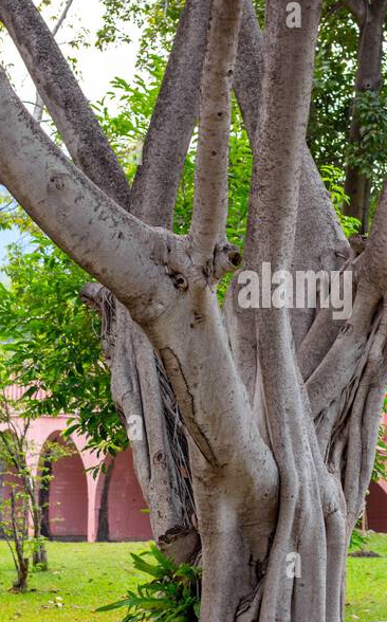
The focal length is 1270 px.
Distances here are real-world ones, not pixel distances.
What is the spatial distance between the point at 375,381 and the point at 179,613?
1542 mm

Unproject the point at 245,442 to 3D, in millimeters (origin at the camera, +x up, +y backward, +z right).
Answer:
(-575, -5546, 229)

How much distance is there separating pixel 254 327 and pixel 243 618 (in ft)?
4.55

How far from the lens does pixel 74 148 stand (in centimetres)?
708

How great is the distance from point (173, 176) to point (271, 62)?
1.68 meters

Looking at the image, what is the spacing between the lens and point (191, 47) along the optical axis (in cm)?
711

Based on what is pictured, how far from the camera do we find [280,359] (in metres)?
5.80

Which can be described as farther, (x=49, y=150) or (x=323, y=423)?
(x=323, y=423)

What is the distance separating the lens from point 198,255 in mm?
5080

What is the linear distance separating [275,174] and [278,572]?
1.87m

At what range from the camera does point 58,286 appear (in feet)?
37.5

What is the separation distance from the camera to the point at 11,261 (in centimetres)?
1333

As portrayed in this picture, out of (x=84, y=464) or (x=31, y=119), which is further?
(x=84, y=464)

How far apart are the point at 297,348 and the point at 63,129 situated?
1817 mm

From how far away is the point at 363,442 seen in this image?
662 centimetres

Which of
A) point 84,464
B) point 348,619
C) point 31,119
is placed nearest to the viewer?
point 31,119

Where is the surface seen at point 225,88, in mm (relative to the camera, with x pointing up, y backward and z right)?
(846, -4863, 124)

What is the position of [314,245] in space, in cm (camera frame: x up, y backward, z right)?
(34, -666, 64)

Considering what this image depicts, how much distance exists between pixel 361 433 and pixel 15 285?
6584mm

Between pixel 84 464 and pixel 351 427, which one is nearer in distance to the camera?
pixel 351 427

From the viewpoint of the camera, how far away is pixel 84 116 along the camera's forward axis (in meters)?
7.02

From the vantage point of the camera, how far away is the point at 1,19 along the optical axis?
7066 millimetres

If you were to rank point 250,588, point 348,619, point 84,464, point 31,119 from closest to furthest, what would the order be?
point 31,119, point 250,588, point 348,619, point 84,464
